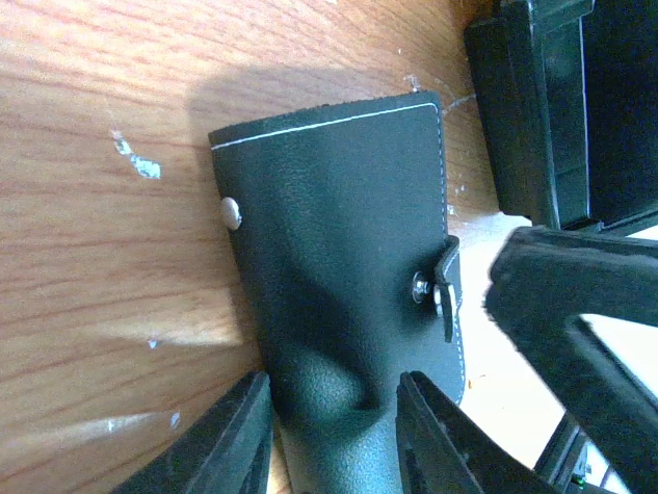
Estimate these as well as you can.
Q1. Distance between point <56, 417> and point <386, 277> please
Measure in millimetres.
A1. 73

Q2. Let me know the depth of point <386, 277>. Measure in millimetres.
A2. 103

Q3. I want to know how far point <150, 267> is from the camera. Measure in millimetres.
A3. 77

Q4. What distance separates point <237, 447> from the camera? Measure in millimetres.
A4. 70

